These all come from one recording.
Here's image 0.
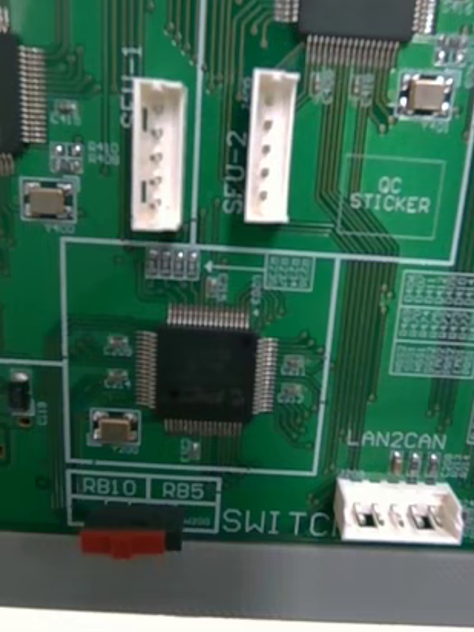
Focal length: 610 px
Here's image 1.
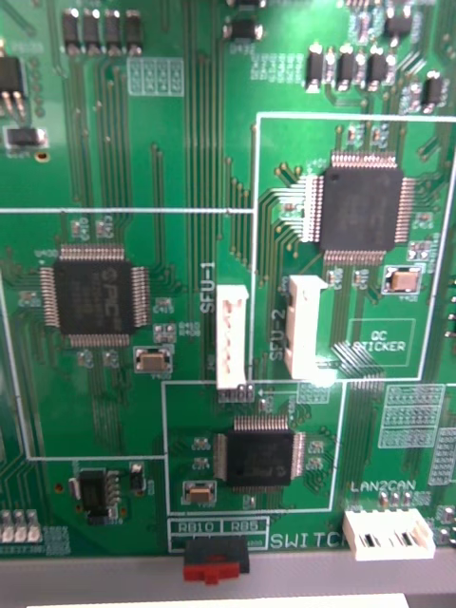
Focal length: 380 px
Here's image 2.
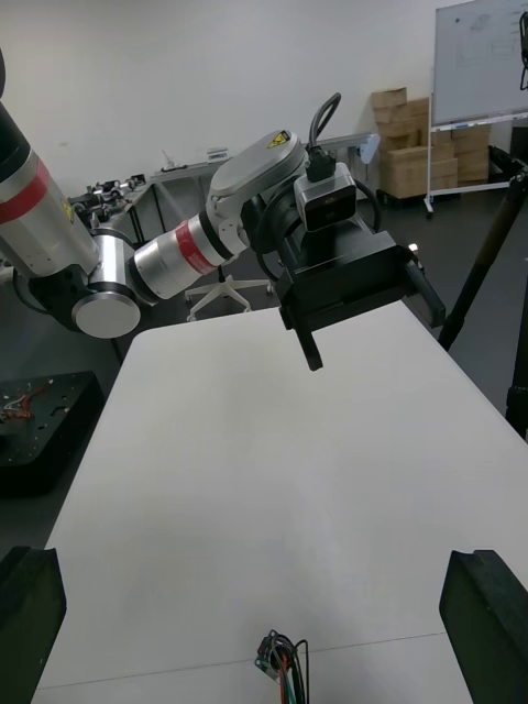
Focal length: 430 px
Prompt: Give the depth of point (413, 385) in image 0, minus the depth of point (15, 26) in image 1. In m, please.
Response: 0.02 metres

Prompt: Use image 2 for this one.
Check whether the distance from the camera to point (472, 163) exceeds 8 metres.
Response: nope

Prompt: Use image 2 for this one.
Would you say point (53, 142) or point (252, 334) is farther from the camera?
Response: point (53, 142)

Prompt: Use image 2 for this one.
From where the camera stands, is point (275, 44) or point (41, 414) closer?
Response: point (41, 414)

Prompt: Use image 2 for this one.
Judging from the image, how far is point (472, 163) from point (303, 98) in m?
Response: 1.87 metres

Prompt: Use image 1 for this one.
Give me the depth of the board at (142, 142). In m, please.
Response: 0.04 metres

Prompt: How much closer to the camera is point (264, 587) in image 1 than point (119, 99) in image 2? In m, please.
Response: 4.26 metres

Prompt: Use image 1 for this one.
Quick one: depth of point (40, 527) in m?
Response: 0.06 metres

